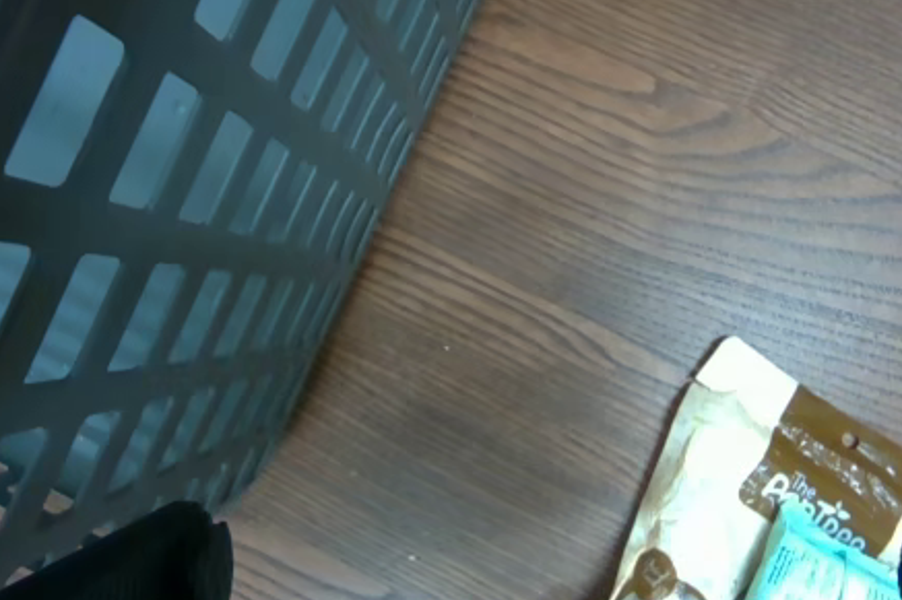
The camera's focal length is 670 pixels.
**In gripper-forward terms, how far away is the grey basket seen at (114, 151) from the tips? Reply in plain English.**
The gripper's remaining advance to be level with the grey basket seen at (114, 151) is 5.3 cm.

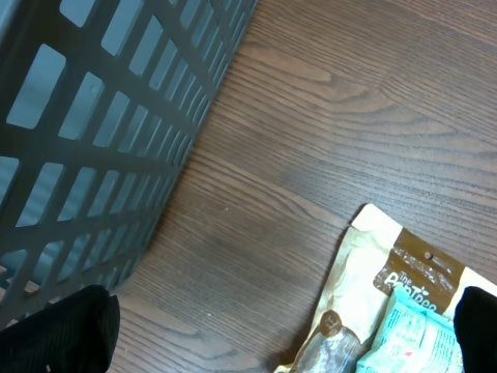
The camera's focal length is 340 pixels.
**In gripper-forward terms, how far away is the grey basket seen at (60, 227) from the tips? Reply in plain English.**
The gripper's remaining advance to be level with the grey basket seen at (60, 227) is 6.5 cm.

